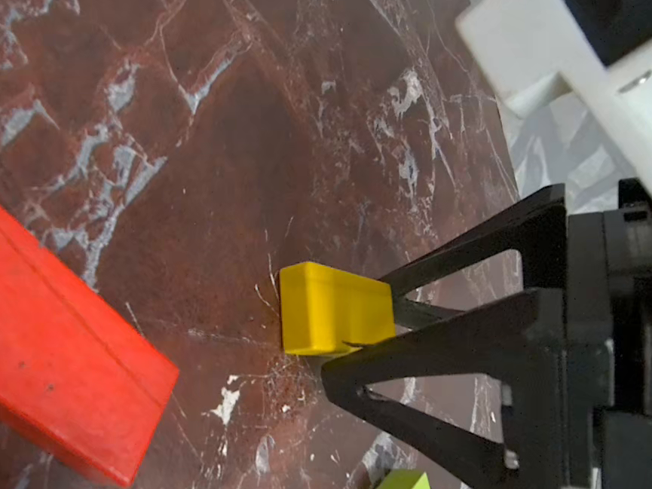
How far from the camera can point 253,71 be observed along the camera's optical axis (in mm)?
199

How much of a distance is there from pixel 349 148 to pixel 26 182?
16.4cm

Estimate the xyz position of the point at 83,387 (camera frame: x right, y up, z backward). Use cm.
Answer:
(-5.1, -2.8, -9.6)

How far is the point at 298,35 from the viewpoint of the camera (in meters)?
0.233

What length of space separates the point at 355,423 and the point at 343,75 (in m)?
0.152

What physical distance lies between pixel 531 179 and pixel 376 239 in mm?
381

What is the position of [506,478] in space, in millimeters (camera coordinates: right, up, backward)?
(52, -66, -159)

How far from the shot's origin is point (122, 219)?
13.1cm

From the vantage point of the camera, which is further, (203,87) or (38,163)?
(203,87)

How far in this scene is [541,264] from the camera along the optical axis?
0.690 ft

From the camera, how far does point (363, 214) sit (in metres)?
0.252

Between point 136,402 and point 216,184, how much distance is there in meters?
0.080

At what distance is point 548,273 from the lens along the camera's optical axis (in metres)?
0.210

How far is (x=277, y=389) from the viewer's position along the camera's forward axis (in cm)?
17.3

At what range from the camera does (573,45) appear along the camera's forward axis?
14.0 cm

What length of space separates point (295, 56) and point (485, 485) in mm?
168

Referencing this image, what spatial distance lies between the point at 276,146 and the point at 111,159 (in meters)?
0.079

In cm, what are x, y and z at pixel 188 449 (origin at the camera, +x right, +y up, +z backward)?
(-3.9, -5.4, -13.3)

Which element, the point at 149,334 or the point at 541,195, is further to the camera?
the point at 541,195

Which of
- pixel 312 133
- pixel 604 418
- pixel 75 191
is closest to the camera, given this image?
pixel 75 191

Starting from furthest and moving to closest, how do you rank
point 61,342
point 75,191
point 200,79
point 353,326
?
point 353,326 > point 200,79 > point 75,191 > point 61,342

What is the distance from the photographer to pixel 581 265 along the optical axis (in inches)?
6.31

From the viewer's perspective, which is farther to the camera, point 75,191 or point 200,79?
point 200,79
